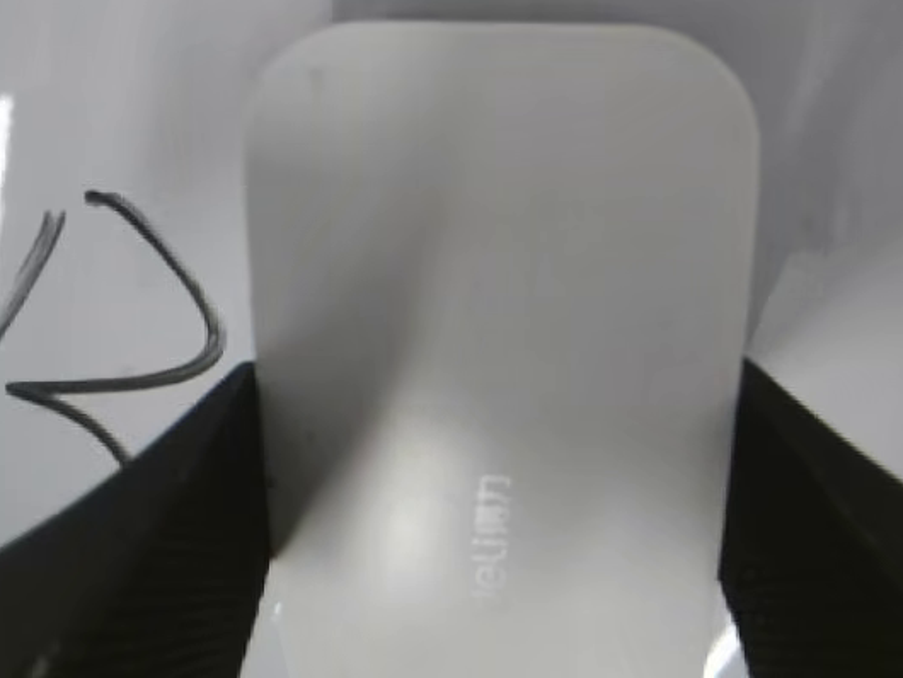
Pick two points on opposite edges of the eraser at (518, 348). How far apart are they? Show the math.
True size ≈ 6.0 cm
Edge pixels: (256, 348), (740, 348)
Apparent size = 740 - 256 = 484 px
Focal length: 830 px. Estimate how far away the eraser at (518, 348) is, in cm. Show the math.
Distance = focal length · true size / apparent size = 830 · 6.0 / 484 = 10.3 cm
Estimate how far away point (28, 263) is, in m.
0.140
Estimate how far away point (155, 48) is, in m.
0.125
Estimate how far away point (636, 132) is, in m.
0.095
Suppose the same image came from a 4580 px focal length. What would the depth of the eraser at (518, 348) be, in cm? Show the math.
Distance = focal length · true size / apparent size = 4580 · 6.0 / 484 = 56.8 cm
